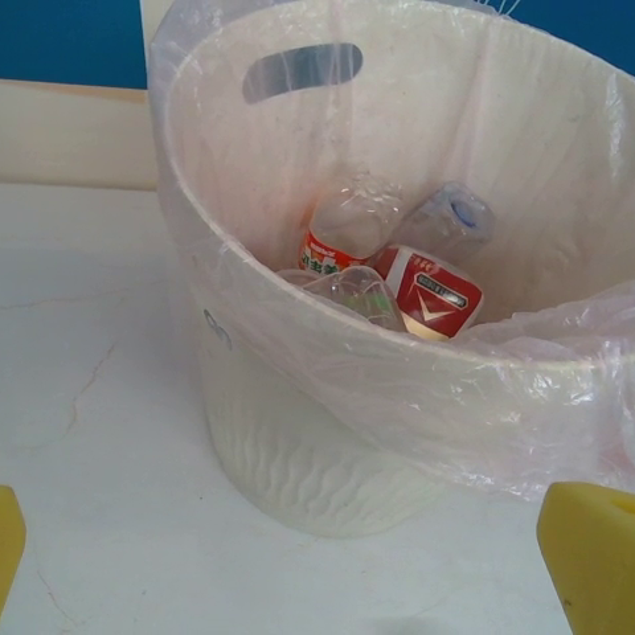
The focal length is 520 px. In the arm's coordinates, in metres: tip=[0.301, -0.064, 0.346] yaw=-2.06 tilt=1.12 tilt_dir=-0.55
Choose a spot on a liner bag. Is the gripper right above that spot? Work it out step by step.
Liner bag: pixel (603, 331)
Spot straight below the gripper: below the image
Offset right in the image ≈ 0.114 m
Offset up in the image ≈ 0.072 m
Image right, in the arm's axes = (cos(yaw), sin(yaw)) = (cos(-2.06), sin(-2.06)) = (-0.470, -0.883)
Image up, in the arm's axes = (-sin(yaw), cos(yaw)) = (0.883, -0.470)
Move = offset right · image right + offset up · image up = 0.114 · (-0.470, -0.883) + 0.072 · (0.883, -0.470) = (0.010, -0.135) m
Target = tip + move = (0.301, -0.064) + (0.010, -0.135) = (0.311, -0.199) m
Distance to move = √(0.010² + (-0.135)²) = 0.135 m
Lined up (within 0.02 m)? 0.135 ≥ 0.02, so no
